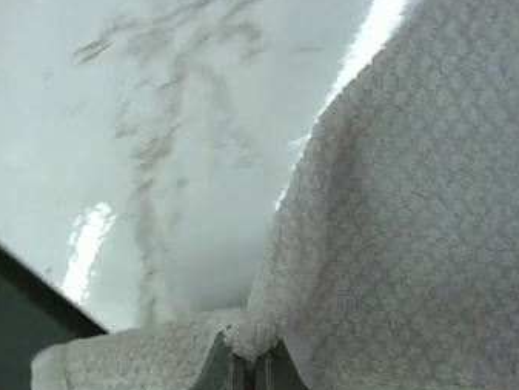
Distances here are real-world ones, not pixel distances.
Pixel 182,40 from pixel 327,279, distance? 8.6cm
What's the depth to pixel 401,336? 15.8cm
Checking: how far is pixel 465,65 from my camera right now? 14.9cm
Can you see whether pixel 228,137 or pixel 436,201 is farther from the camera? Pixel 228,137
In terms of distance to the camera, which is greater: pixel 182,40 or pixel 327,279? Pixel 182,40
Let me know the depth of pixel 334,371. 16.2cm
